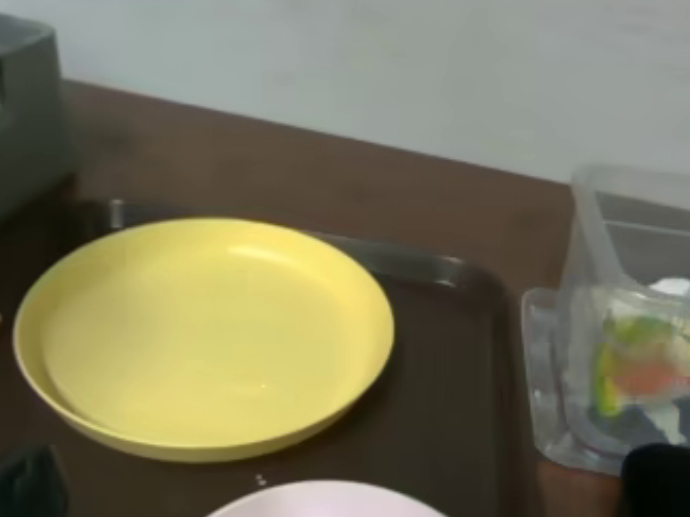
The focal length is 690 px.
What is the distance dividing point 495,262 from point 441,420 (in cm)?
16.6

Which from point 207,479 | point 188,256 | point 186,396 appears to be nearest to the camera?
point 207,479

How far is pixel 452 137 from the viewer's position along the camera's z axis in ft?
1.984

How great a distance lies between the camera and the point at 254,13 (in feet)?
1.962

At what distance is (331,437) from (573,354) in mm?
131

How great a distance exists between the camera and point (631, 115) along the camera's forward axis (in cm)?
55.4

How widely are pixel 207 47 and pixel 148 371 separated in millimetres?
372

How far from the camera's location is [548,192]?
0.578 metres

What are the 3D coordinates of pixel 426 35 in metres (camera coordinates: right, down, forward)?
(0.069, -0.186, 0.567)

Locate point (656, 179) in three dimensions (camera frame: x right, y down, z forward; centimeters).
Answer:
(17.5, -4.4, 37.5)

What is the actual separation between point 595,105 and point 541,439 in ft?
1.091

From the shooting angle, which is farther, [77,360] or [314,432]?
[77,360]

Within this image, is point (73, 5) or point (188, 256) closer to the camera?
point (188, 256)

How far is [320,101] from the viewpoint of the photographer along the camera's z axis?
0.620 metres

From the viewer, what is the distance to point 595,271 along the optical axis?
0.992 feet

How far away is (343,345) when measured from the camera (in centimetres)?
36.8

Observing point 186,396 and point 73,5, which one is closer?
point 186,396

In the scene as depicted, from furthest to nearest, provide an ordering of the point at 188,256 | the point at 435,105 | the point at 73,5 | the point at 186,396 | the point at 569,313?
the point at 73,5 > the point at 435,105 > the point at 188,256 > the point at 569,313 > the point at 186,396

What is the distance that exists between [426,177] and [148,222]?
23.4 cm

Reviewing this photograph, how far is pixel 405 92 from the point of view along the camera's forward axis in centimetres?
59.6

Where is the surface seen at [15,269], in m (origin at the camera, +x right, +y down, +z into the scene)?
(-0.187, 0.006, 0.408)

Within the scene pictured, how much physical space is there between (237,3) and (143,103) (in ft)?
0.425

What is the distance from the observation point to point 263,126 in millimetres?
632
